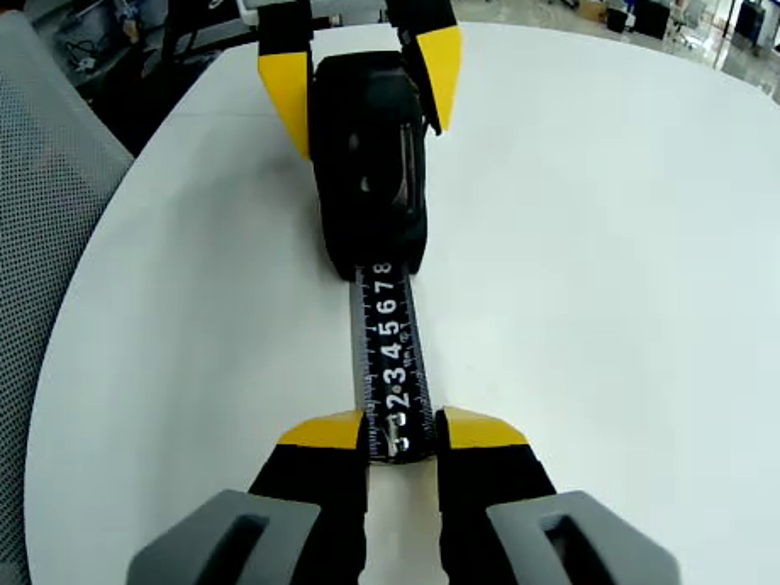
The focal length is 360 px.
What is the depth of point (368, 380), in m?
0.12
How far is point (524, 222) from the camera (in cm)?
18.6
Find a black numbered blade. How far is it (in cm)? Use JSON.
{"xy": [387, 351], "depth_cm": 12.9}
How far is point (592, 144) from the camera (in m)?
0.24
